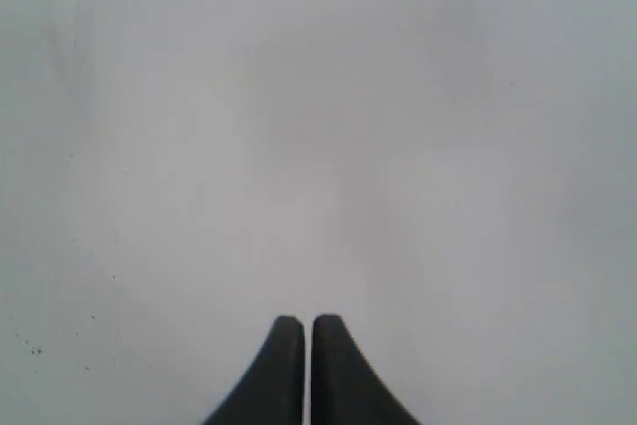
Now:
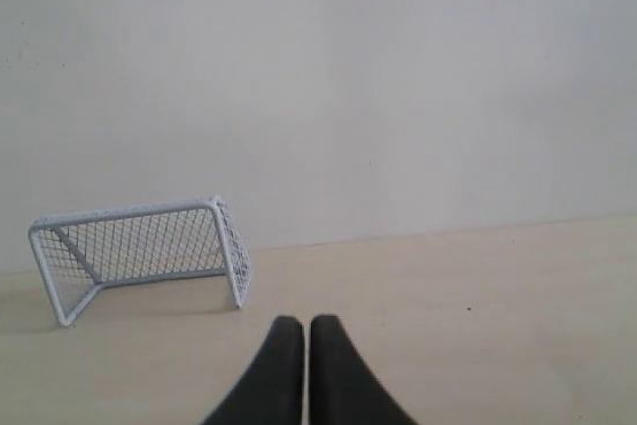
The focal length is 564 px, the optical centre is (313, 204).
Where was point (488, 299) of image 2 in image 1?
out of view
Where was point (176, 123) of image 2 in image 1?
hidden
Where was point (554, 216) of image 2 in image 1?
out of view
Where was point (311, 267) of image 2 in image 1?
out of view
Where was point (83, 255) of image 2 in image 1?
out of view
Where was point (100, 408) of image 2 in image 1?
out of view
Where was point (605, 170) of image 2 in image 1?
out of view
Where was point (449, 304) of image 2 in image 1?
out of view
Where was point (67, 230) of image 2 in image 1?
out of view
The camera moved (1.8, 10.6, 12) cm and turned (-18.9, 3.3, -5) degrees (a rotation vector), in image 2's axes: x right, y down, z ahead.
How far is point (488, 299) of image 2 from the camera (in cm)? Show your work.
Match in image 1: out of view, so can't triangulate
Depth ≈ 56.4 cm
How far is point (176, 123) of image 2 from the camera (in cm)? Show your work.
Match in image 1: hidden, so can't triangulate
Depth ≈ 70.3 cm
